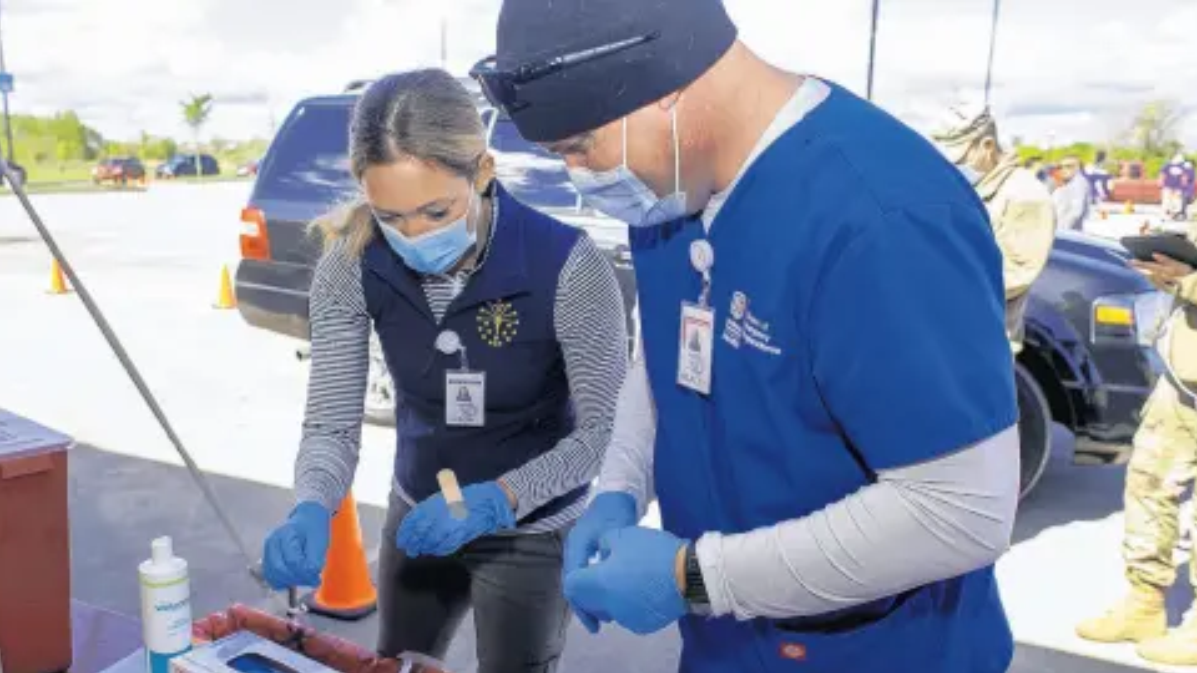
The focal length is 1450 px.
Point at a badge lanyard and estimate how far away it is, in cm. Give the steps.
Position in the image: (697, 327)
Edges: (694, 390), (701, 238)
Size in pixels = √((701 − 694)² + (390 − 238)²) = 152 px
True size ≈ 15.7 cm
Distance = focal length × true size ÷ size in pixels = 1450 × 15.7 ÷ 152 = 149.8 cm
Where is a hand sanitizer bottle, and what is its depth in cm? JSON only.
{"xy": [165, 609], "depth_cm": 165.9}
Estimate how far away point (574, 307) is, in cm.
197.1
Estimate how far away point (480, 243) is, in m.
1.995
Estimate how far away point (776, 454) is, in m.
1.443
